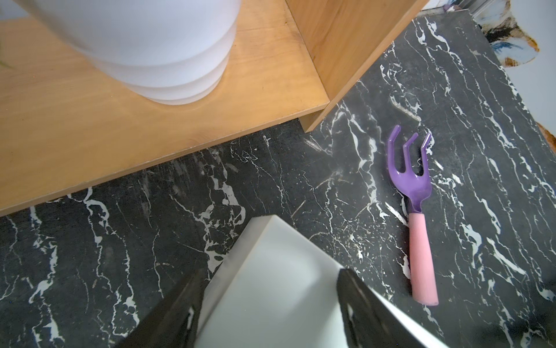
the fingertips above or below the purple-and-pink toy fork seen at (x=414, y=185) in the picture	below
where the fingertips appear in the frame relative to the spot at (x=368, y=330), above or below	above
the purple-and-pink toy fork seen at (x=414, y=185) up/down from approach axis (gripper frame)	down 4.9 cm
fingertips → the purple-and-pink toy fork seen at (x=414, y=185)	26.0 cm
